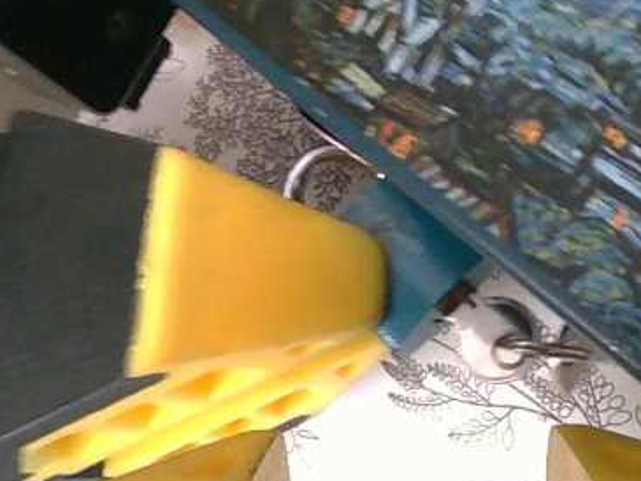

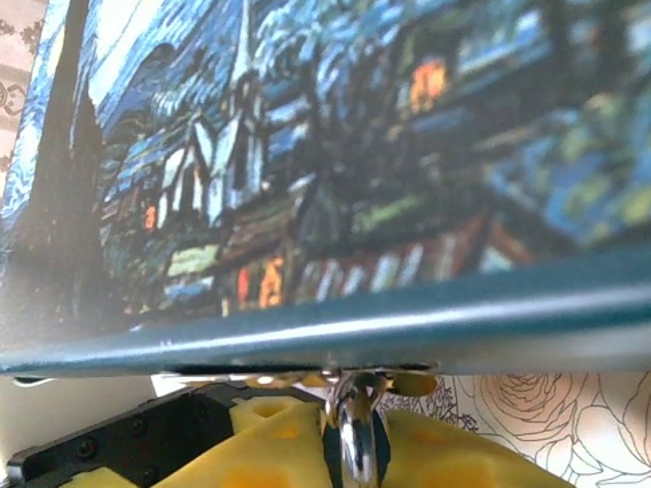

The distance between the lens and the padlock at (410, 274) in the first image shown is 0.113 metres.
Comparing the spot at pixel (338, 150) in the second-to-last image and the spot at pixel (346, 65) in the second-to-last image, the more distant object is the spot at pixel (338, 150) in the second-to-last image.
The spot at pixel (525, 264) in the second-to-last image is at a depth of 0.076 metres.
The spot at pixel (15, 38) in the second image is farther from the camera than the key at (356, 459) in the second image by 0.497 metres.
